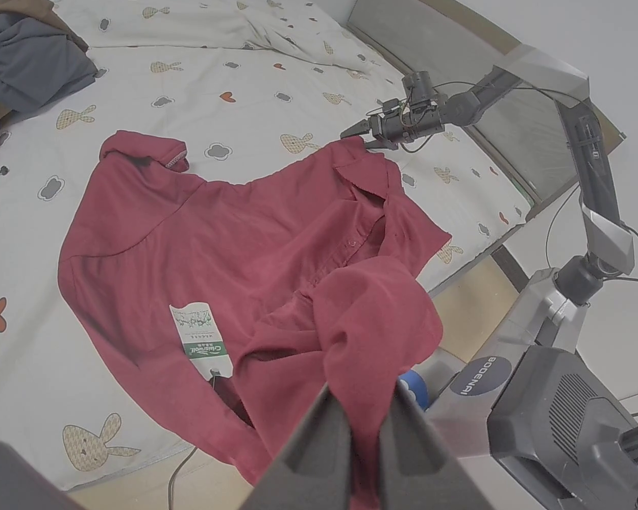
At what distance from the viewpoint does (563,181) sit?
67.9 cm

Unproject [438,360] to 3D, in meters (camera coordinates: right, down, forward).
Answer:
(0.244, 0.227, 0.504)

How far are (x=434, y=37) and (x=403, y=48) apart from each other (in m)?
0.183

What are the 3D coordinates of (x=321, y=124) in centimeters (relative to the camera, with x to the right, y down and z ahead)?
(0.0, -30.1, 57.4)

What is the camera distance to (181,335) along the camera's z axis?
0.281 meters

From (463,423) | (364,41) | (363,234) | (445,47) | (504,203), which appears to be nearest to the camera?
(463,423)

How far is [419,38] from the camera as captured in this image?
0.936 metres

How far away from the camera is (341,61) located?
2.572ft

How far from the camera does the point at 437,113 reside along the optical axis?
40.4 cm

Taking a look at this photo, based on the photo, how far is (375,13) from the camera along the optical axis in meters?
1.058

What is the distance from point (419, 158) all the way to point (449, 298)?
587 millimetres

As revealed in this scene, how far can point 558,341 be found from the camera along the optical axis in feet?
1.051

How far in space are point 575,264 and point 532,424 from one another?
371mm

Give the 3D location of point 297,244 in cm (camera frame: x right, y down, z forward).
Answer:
(-3.0, -1.4, 37.3)

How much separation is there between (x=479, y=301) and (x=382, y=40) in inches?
54.48

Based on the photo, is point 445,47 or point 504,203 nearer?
point 504,203

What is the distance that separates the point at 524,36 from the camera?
0.664 m

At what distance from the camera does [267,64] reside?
666mm

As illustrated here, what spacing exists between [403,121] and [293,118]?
248 millimetres

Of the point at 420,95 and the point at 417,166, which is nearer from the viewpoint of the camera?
the point at 420,95

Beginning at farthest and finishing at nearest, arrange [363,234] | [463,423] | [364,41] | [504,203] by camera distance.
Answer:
[364,41]
[504,203]
[363,234]
[463,423]

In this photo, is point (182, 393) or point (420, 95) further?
point (420, 95)

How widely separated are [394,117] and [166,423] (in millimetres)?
575
